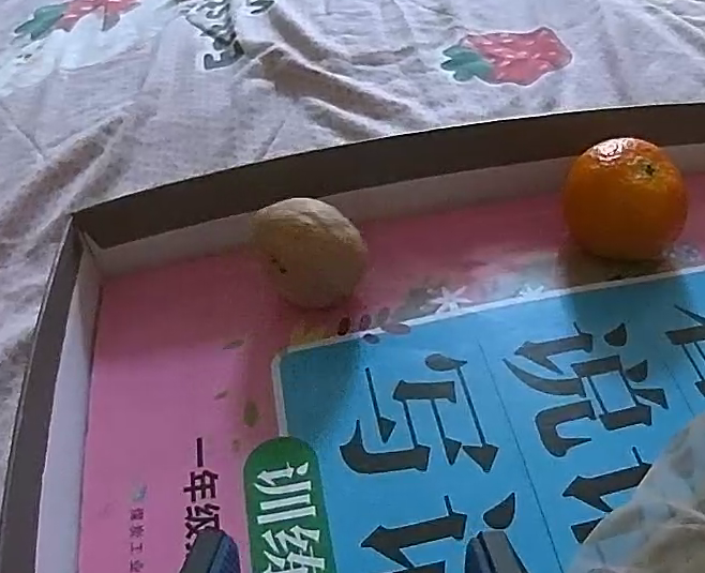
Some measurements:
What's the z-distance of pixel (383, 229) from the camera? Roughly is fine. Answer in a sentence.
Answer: It's roughly 22 cm from the lens.
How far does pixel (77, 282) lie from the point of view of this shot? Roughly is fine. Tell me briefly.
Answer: Estimated at 20 cm.
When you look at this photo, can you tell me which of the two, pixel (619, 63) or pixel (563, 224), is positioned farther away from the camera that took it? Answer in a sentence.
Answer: Pixel (619, 63) sits farther back.
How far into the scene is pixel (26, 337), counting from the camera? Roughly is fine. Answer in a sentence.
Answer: The depth is 21 cm.
